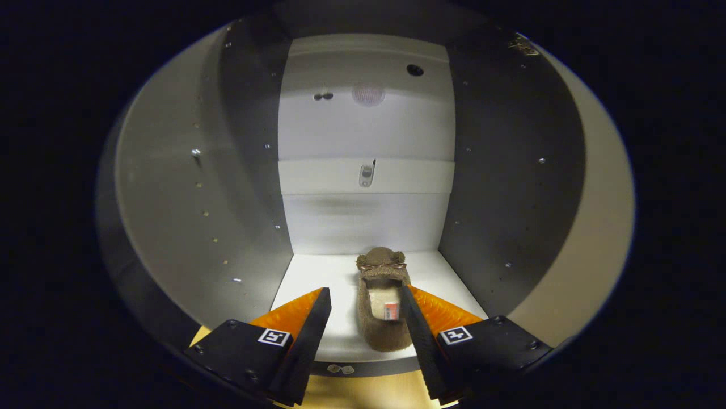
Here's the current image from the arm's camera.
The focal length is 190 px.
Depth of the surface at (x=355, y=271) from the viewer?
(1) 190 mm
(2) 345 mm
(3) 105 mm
2
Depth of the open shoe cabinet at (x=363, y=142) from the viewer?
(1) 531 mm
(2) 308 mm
2
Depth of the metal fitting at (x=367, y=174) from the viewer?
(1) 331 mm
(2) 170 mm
1
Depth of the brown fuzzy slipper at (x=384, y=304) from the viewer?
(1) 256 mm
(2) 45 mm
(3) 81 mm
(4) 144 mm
1
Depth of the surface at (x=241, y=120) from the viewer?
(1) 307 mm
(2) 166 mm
2
